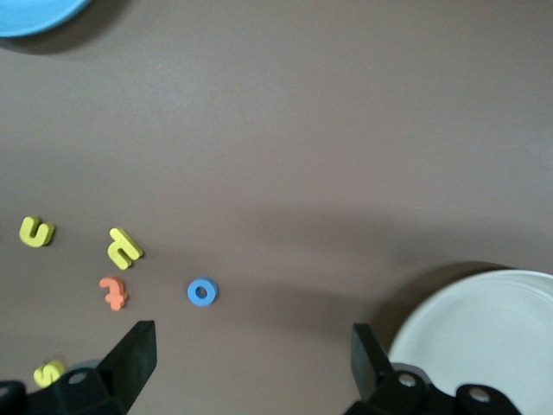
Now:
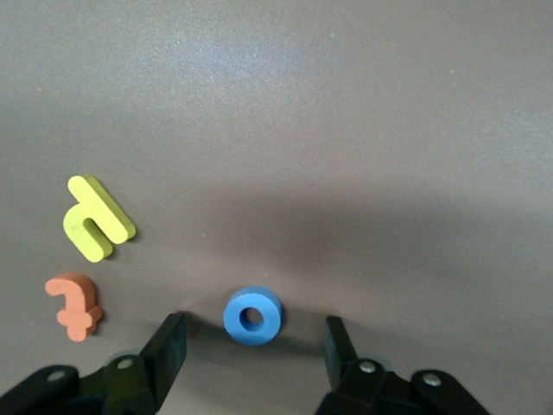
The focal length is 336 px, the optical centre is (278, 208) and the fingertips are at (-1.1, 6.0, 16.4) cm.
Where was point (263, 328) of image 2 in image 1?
[207, 297]
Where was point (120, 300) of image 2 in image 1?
[136, 288]
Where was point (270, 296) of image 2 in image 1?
[209, 280]
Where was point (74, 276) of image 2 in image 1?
[113, 277]
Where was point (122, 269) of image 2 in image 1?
[136, 272]
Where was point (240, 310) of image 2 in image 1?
[195, 289]
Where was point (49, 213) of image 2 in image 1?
[100, 246]
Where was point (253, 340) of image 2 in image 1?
[203, 303]
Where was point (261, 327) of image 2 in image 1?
[206, 296]
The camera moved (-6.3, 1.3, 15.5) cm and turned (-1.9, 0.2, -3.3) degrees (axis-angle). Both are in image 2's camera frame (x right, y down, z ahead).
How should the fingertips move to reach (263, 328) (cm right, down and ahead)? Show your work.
Match in image 1: (207, 297)
Lens distortion: small
With the camera's turn undone = (207, 297) rotated by (1.9, -0.2, 3.3) degrees = (202, 281)
Shift in x = 202 - 263 = -61 px
Pixels from centre = 202 - 278 = -76 px
Depth = (focal length * move right - pixels from centre * move ahead) / shift = (336 * (-6.3) - (-76) * 15.5) / (-61) = (-2116.8 - (-1178)) / (-61) = -938.8 / (-61) = 15.4 cm
Right of the camera = (x - centre x) * depth / focal length = (263 - 278) * 15.4 / 336 = -0.7 cm
Down from the camera = (y - centre y) * depth / focal length = (328 - 208) * 15.4 / 336 = 5.5 cm
From the fingertips = (right, down, depth) - fingertips = (-0.7, 5.5, 15.4) - (-1.1, 6.0, 16.4) = (0.4, -0.5, -1.0) cm
Between the fingers? yes
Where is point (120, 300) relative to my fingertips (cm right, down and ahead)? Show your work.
Match in image 1: (136, 288)
Lens distortion: small
With the camera's turn undone = (136, 288) rotated by (1.9, -0.2, 3.3) degrees = (132, 268)
Shift in y = 268 - 300 = -32 px
Pixels from centre = 268 - 208 = 60 px
Depth = (focal length * move down - pixels from centre * move ahead) / shift = (336 * 1.3 - 60 * 15.5) / (-32) = (436.8 - 930) / (-32) = -493.2 / (-32) = 15.4 cm
Right of the camera = (x - centre x) * depth / focal length = (120 - 278) * 15.4 / 336 = -7.2 cm
Down from the camera = (y - centre y) * depth / focal length = (300 - 208) * 15.4 / 336 = 4.2 cm
From the fingertips = (right, down, depth) - fingertips = (-7.2, 4.2, 15.4) - (-1.1, 6.0, 16.4) = (-6.1, -1.8, -1.0) cm
Between the fingers? no
